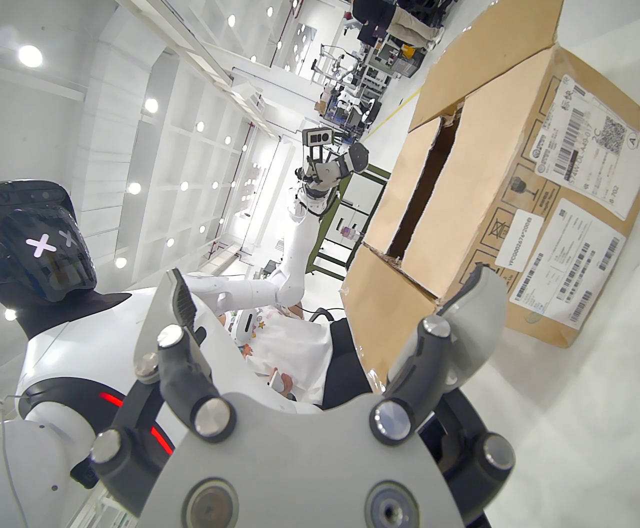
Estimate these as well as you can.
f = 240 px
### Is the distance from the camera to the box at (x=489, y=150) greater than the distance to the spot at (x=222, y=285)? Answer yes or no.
no

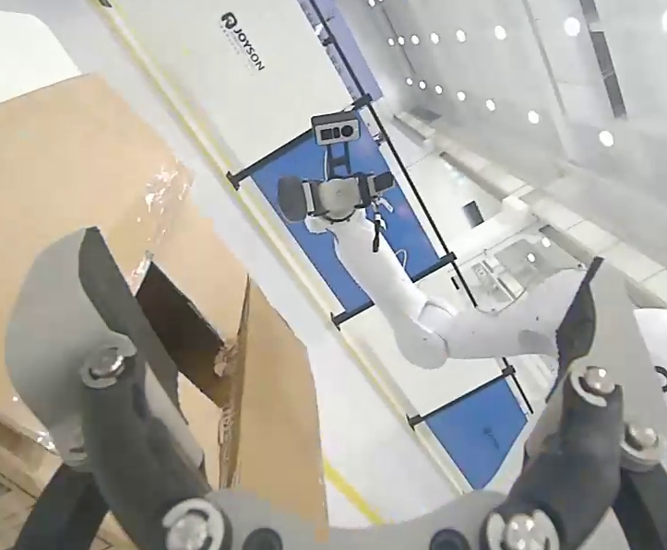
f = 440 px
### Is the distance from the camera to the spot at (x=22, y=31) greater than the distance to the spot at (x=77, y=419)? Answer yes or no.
yes

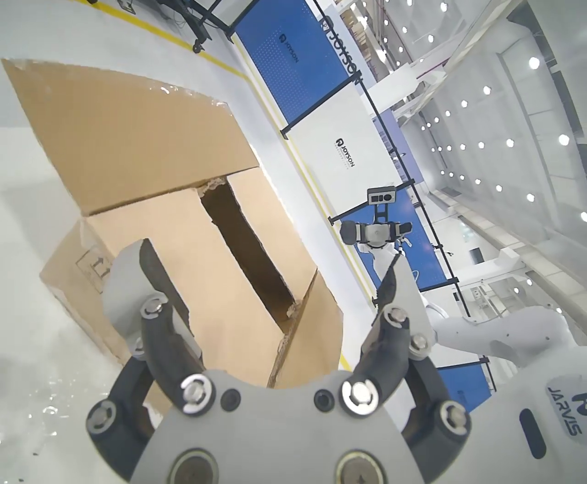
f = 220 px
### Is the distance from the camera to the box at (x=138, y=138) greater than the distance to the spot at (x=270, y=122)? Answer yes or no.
no

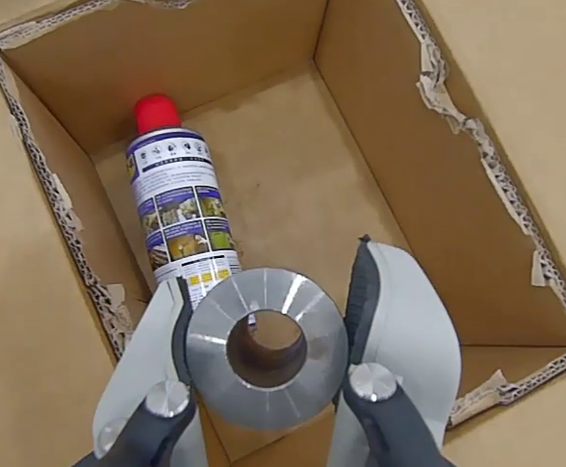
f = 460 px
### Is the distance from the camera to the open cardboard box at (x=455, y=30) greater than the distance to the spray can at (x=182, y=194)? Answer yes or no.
no

